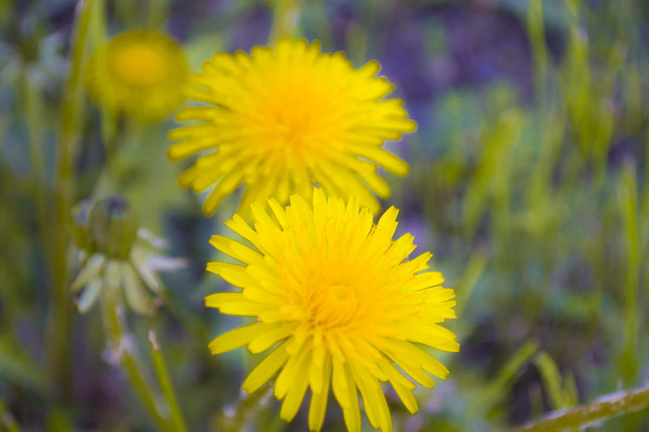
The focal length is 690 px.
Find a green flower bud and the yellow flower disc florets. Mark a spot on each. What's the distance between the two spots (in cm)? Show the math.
Green flower bud: at (113, 227), depth ≈ 10.6 cm
Yellow flower disc florets: at (289, 127), depth ≈ 11.7 cm
Offset in the image plane ≈ 3.2 cm
Depth offset = 11.7 - 10.6 = 1.1 cm
Distance = √(offset in the image plane² + depth offset²) = √(3.2² + 1.1²) = 3.4 cm
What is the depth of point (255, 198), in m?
0.111
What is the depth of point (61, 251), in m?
0.135
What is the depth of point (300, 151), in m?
0.115
